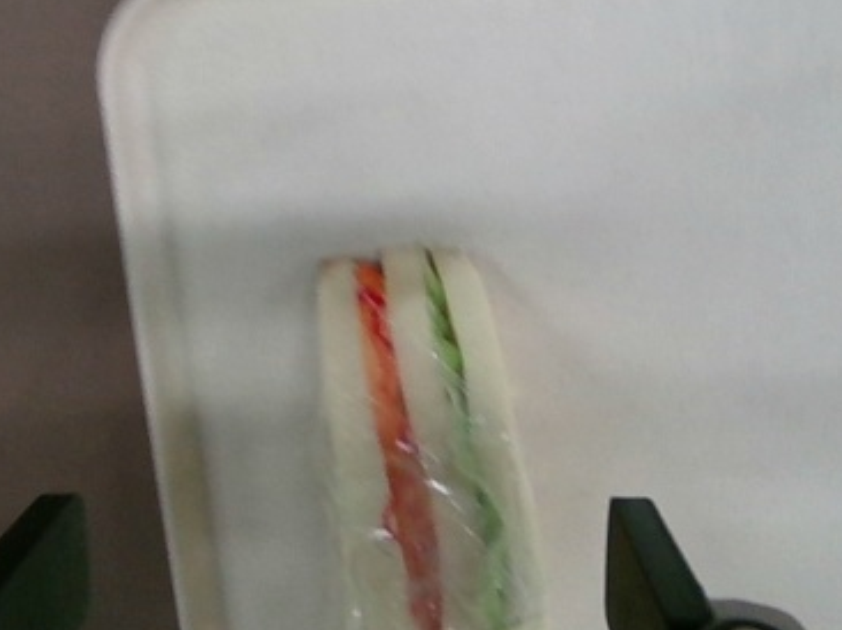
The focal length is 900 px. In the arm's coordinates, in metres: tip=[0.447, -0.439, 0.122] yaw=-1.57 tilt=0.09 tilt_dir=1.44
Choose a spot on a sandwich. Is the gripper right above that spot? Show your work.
Sandwich: at (431, 497)
Where the gripper would land: (396, 377)
Offset right in the image ≈ 0.010 m
Offset up in the image ≈ -0.024 m
Image right, in the arm's axes = (cos(yaw), sin(yaw)) = (cos(-1.57), sin(-1.57)) = (0.001, -1.000)
Image up, in the arm's axes = (-sin(yaw), cos(yaw)) = (1.000, 0.001)
Move = offset right * image right + offset up * image up = 0.010 * (0.001, -1.000) + (-0.024) * (1.000, 0.001) = (-0.024, -0.010) m
Goal = tip + move = (0.447, -0.439) + (-0.024, -0.010) = (0.423, -0.449) m
Distance to move = sqrt((-0.024)^2 + (-0.010)^2) = 0.026 m
Lined up (within 0.02 m)? 0.026 >= 0.02, so no
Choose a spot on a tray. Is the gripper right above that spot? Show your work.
Tray: at (790, 178)
Where the gripper would land: (396, 377)
Offset right in the image ≈ 0.113 m
Offset up in the image ≈ 0.048 m
Image right, in the arm's axes = (cos(yaw), sin(yaw)) = (cos(-1.57), sin(-1.57)) = (0.001, -1.000)
Image up, in the arm's axes = (-sin(yaw), cos(yaw)) = (1.000, 0.001)
Move = offset right * image right + offset up * image up = 0.113 * (0.001, -1.000) + 0.048 * (1.000, 0.001) = (0.048, -0.113) m
Goal = tip + move = (0.447, -0.439) + (0.048, -0.113) = (0.495, -0.552) m
Distance to move = sqrt(0.048^2 + (-0.113)^2) = 0.123 m
Lined up (within 0.02 m)? 0.123 >= 0.02, so no
